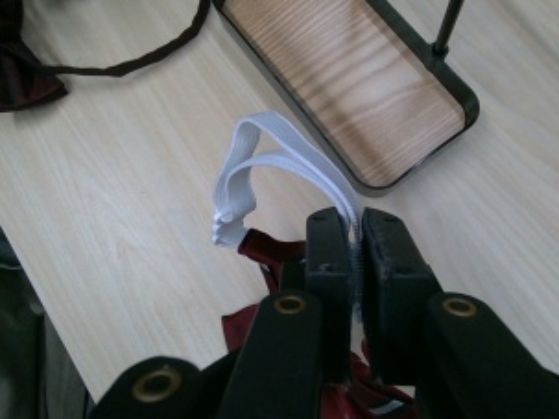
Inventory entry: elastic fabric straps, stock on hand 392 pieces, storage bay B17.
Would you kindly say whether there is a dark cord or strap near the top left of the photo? Yes, there is
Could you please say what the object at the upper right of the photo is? A wood-bottomed tray with a dark rim
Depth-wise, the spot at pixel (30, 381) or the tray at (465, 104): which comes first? tray at (465, 104)
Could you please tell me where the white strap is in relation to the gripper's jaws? Partly between the jaws
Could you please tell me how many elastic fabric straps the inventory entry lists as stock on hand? The entry lists 392 pieces in stock.
